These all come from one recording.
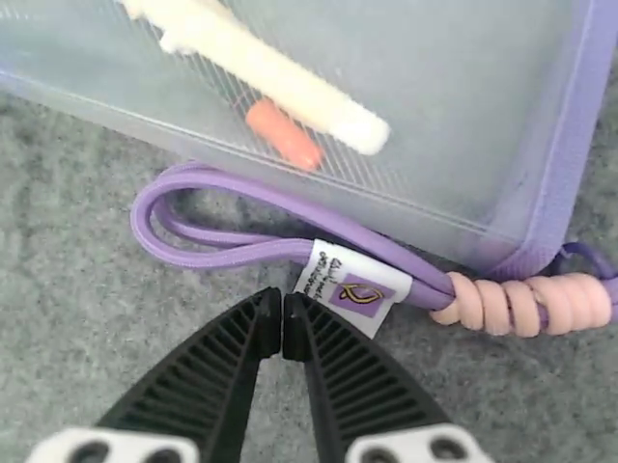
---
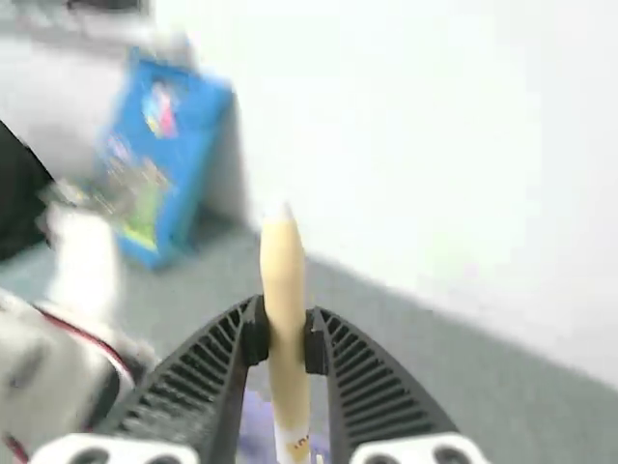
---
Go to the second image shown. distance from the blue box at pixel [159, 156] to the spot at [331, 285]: 32 cm.
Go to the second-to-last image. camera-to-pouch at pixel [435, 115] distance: 14 cm.
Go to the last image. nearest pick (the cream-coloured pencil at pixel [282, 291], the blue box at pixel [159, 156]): The cream-coloured pencil.
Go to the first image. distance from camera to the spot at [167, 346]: 14 cm.
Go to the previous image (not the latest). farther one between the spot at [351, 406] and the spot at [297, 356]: The spot at [297, 356].
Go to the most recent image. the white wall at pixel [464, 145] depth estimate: 46 cm.
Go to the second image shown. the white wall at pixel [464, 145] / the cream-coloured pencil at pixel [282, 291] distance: 39 cm.
